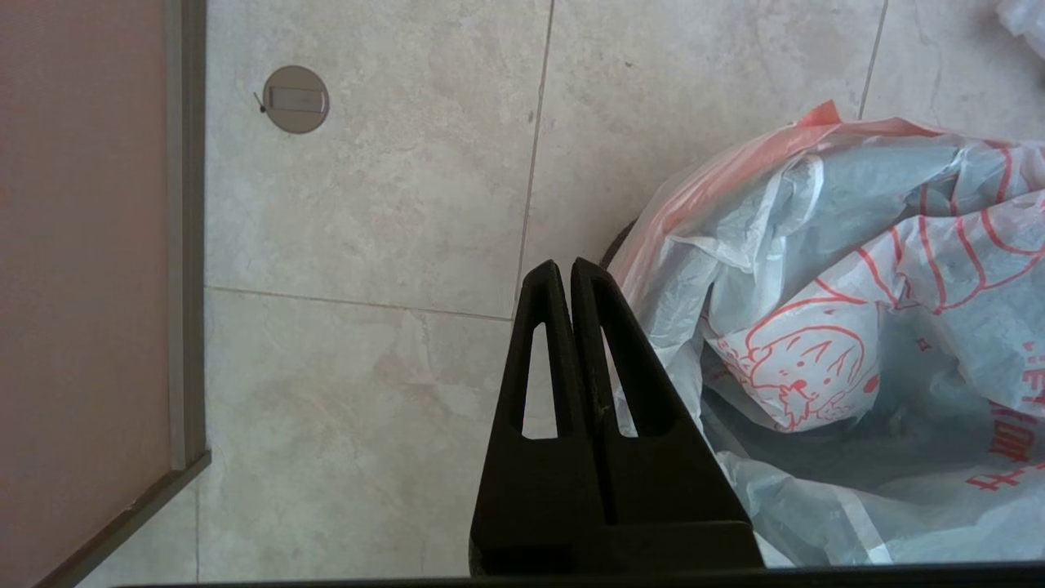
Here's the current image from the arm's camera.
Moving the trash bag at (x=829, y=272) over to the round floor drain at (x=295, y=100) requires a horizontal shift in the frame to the left.
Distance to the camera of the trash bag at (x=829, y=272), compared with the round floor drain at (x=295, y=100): closer.
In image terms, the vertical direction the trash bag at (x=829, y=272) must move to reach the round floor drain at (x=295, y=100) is up.
